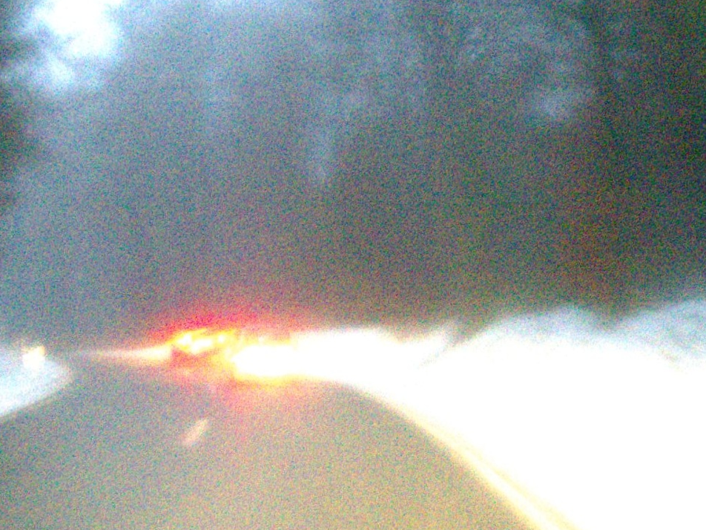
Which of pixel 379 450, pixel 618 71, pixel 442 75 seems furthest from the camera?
pixel 442 75

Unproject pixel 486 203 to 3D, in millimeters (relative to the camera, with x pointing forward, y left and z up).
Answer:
(35803, -4011, 1763)

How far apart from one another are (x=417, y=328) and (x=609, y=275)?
74.6 ft

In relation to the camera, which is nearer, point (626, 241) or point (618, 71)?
point (626, 241)

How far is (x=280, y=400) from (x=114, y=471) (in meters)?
15.1

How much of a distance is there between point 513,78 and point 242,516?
58.3 feet

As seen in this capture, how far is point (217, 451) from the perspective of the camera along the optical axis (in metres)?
14.0

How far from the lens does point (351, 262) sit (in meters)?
53.3

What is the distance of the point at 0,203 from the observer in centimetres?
4108

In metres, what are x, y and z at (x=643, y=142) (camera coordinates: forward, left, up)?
(23.82, -5.78, 2.33)

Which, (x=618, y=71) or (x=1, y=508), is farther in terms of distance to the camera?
(x=618, y=71)

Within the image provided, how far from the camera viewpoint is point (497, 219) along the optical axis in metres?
35.6

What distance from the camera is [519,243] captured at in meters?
36.1

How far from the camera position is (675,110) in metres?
25.9

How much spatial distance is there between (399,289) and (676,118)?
2063cm

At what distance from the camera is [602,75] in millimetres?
23232

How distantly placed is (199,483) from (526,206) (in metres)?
25.8

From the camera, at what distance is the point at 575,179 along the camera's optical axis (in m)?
23.2

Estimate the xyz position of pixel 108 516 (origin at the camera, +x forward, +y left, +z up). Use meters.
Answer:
(9.19, 1.87, -1.84)

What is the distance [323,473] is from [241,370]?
15224 mm

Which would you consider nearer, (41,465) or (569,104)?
(41,465)

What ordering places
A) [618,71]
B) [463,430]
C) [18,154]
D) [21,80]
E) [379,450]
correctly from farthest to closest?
[18,154] → [21,80] → [618,71] → [463,430] → [379,450]

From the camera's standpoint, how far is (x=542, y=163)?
24.3 m
